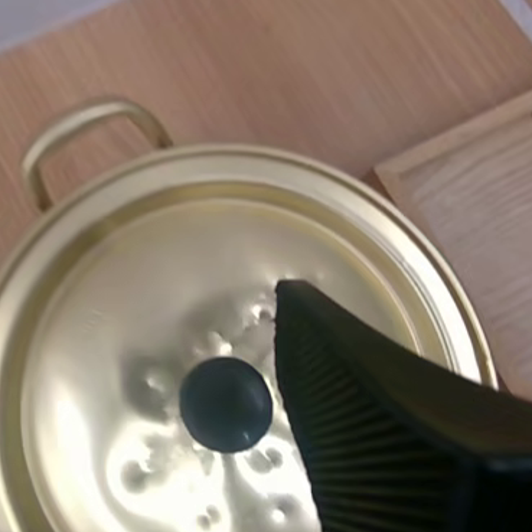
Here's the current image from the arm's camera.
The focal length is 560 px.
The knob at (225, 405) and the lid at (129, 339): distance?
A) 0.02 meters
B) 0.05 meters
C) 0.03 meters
B
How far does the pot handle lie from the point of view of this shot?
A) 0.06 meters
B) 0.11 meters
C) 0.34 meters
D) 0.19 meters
D
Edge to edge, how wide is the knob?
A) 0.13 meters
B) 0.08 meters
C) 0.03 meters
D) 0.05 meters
C
